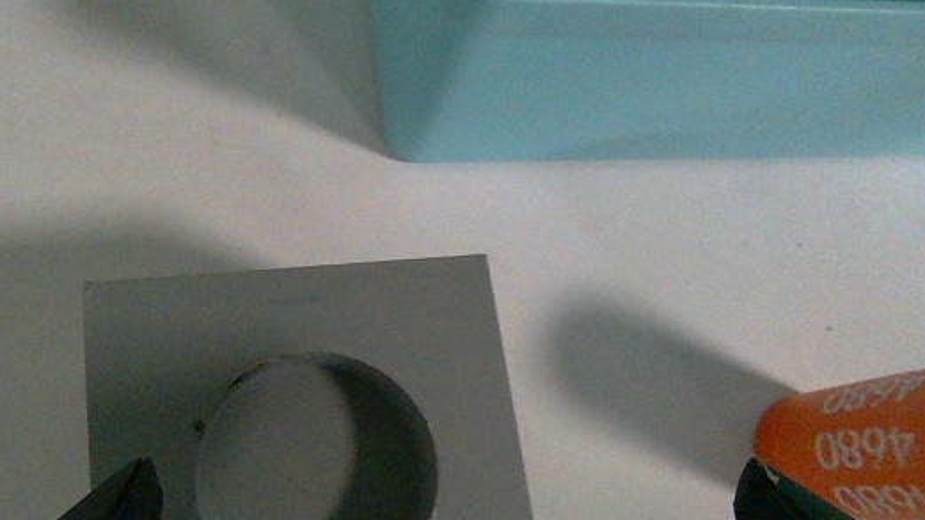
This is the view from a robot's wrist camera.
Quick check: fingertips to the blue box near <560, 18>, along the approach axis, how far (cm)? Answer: 9.8 centimetres
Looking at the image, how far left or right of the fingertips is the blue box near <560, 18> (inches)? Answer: 1.4 inches to the right
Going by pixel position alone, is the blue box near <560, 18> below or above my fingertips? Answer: above
